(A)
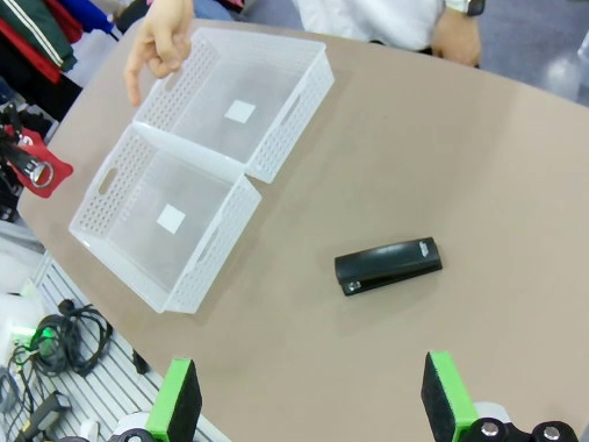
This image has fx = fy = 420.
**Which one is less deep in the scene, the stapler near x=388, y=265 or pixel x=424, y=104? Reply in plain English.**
Of the two, the stapler near x=388, y=265 and pixel x=424, y=104, the one nearest the camera is the stapler near x=388, y=265.

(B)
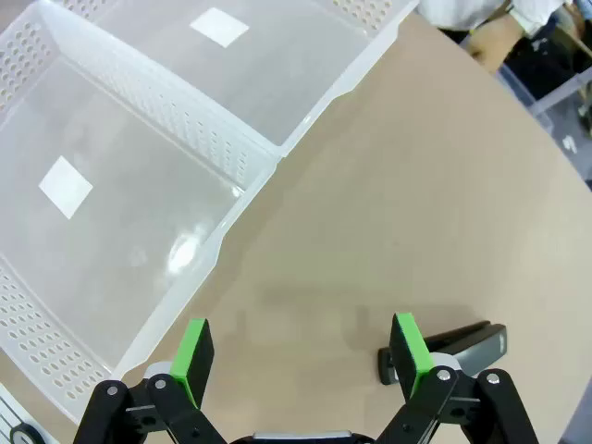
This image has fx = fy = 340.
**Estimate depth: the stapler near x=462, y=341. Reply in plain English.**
In this image, the depth of the stapler near x=462, y=341 is roughly 24.0 cm.

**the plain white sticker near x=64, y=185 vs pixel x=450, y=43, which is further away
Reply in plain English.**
Between the plain white sticker near x=64, y=185 and pixel x=450, y=43, the object deeper in the scene is pixel x=450, y=43.

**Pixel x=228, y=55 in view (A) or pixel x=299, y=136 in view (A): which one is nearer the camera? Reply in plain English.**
Between pixel x=228, y=55 in view (A) and pixel x=299, y=136 in view (A), the lens is nearest to pixel x=299, y=136 in view (A).

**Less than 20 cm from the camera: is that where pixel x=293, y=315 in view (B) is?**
no

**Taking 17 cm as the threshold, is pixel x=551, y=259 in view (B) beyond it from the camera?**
yes

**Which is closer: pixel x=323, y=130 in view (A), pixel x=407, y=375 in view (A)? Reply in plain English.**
Measured from the camera, the closer of pixel x=323, y=130 in view (A) and pixel x=407, y=375 in view (A) is pixel x=407, y=375 in view (A).

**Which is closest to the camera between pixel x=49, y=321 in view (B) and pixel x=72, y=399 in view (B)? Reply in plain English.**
For pixel x=49, y=321 in view (B) versus pixel x=72, y=399 in view (B), closer to the camera is pixel x=72, y=399 in view (B).

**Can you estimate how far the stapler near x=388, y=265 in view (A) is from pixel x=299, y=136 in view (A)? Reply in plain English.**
The 3D distance between pixel x=299, y=136 in view (A) and the stapler near x=388, y=265 in view (A) comes to 25.4 cm.

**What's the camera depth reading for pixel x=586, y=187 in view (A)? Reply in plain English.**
The camera sees pixel x=586, y=187 in view (A) at a depth of 41.5 cm.

